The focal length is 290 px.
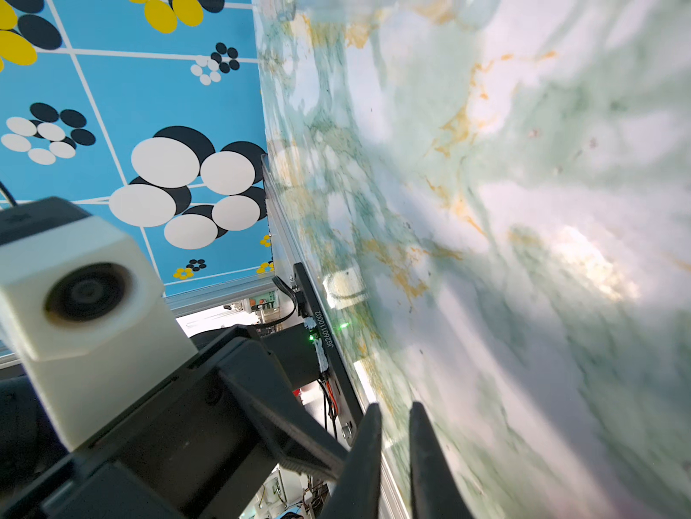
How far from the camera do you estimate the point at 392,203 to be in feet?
0.417

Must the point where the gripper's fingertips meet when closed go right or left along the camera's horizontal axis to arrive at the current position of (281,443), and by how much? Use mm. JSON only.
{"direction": "left", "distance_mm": 45}

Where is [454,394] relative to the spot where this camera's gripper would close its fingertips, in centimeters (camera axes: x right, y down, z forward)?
(3.1, 0.2, 1.9)

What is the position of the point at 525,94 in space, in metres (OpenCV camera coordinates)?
(0.043, -0.037, 0.063)

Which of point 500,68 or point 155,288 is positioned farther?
point 155,288

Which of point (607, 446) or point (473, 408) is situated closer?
point (607, 446)

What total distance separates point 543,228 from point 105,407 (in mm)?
168

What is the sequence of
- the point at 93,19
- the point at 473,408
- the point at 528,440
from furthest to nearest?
1. the point at 93,19
2. the point at 473,408
3. the point at 528,440

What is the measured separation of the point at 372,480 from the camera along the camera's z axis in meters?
0.065

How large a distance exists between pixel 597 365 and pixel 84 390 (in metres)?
0.166

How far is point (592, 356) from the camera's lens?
6.1 centimetres

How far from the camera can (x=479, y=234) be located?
85 millimetres

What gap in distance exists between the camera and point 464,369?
106mm

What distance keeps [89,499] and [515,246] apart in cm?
14.9

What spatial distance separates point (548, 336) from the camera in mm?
71

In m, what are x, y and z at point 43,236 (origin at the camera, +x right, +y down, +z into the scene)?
(-0.087, -0.006, 0.099)

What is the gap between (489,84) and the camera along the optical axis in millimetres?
71

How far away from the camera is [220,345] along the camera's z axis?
166 mm

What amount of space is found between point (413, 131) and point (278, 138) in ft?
0.835

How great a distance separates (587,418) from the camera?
6.5 centimetres

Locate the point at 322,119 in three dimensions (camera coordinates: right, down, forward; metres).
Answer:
(-0.013, -0.083, 0.185)

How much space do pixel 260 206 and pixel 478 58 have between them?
1.748 feet

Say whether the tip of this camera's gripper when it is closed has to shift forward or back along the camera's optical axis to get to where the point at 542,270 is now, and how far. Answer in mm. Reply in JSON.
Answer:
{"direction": "back", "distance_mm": 26}

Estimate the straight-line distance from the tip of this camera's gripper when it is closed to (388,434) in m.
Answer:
0.116

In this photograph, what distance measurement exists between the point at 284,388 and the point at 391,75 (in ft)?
0.419

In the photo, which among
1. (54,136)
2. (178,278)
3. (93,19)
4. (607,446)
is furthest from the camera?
(178,278)

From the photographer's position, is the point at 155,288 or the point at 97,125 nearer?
the point at 155,288
